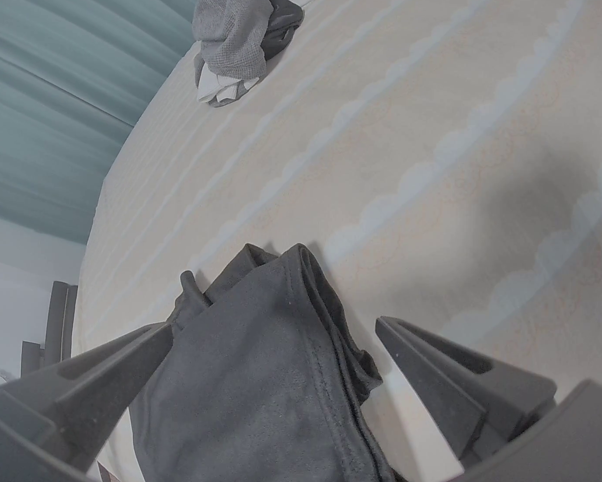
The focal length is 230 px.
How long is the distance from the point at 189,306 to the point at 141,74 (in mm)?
1516

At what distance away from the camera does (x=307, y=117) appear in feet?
0.59

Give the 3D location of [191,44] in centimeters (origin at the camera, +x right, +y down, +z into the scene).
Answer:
(-60.3, -112.6, 90.8)

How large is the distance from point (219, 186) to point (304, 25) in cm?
25.5

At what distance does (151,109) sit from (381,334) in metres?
1.16

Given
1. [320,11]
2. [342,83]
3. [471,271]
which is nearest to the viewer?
[471,271]

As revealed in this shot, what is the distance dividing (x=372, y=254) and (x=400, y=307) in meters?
0.03

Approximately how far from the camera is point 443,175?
113 mm

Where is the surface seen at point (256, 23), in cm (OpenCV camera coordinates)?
(-4.6, -26.6, 20.0)

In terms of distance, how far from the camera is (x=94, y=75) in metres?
0.77

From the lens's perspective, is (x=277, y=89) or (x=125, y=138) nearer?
(x=277, y=89)

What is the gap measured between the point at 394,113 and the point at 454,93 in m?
0.04

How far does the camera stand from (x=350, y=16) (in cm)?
18.1

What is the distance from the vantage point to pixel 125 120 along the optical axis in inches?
42.71

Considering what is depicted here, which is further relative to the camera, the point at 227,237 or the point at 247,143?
the point at 247,143

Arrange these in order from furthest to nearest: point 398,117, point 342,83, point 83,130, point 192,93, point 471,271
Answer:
point 83,130
point 192,93
point 342,83
point 398,117
point 471,271

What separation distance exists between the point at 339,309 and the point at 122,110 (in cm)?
170.0

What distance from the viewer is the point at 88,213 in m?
1.53

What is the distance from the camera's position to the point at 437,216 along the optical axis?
0.11 m

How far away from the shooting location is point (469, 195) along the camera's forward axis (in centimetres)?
10.4

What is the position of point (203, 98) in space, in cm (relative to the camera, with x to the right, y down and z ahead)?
(-14.3, -21.1, 27.6)

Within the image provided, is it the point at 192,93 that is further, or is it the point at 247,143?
the point at 192,93

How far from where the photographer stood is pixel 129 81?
0.91 metres
